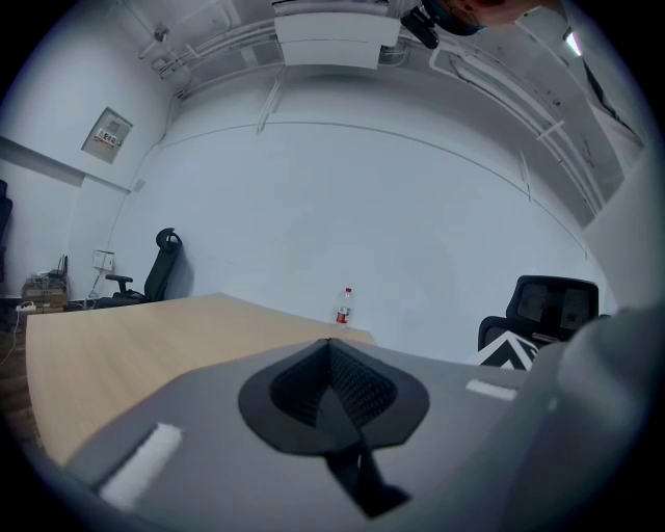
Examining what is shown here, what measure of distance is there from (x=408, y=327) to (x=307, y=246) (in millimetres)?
818

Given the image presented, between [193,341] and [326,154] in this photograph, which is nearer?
[193,341]

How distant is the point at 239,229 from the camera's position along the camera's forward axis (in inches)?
38.55

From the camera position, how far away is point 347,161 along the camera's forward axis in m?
0.967

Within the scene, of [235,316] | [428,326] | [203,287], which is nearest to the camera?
[235,316]

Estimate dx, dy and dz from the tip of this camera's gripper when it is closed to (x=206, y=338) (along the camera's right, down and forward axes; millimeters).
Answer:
(-432, 200, 311)

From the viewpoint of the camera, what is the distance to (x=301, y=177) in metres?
0.976

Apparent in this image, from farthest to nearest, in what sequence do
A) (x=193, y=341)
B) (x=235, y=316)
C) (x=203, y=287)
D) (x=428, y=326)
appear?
1. (x=203, y=287)
2. (x=428, y=326)
3. (x=235, y=316)
4. (x=193, y=341)

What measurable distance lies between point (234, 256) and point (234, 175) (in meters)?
0.645

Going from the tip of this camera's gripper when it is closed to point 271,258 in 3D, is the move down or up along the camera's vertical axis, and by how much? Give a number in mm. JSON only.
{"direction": "up", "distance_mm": 90}

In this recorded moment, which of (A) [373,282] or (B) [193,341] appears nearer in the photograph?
(B) [193,341]

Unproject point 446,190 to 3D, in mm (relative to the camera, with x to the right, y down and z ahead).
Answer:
(838, -533, 924)

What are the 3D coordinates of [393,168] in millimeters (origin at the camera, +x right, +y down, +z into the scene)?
(435, -663, 949)

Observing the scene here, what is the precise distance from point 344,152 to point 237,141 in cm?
94.1

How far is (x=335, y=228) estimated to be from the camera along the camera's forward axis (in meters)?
0.945

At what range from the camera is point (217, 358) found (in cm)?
34.9

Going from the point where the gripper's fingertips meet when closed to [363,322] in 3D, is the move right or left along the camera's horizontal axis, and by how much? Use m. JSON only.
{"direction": "right", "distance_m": 0.189}

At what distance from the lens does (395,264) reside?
3.005 ft

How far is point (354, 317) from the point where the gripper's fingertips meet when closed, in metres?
0.854

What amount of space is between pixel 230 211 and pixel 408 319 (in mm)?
1423

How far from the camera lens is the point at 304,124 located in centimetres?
100.5

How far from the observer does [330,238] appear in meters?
0.943

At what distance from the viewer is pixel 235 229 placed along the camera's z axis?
3.219ft

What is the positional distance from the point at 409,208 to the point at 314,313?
0.908 meters

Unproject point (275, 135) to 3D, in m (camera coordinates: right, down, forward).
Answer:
(-0.439, -1.032, 1.011)

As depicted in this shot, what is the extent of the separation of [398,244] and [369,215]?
0.841 ft
